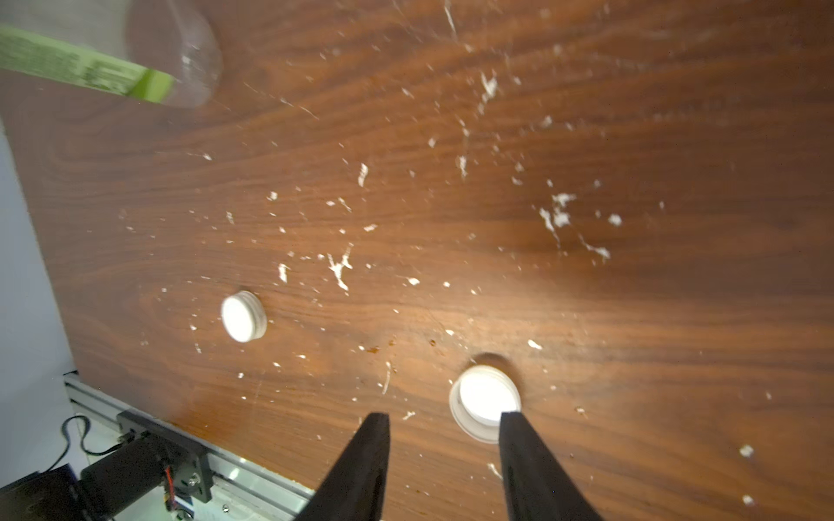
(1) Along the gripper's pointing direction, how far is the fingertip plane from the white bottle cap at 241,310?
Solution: 14.0 centimeters
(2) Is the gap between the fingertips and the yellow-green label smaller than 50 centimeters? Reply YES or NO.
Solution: YES
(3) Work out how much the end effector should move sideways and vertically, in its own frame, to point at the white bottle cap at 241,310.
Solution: 16.2 centimeters left; 5.6 centimeters down
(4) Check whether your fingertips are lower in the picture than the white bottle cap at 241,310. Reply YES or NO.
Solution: YES
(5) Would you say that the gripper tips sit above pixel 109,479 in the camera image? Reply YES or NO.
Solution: YES
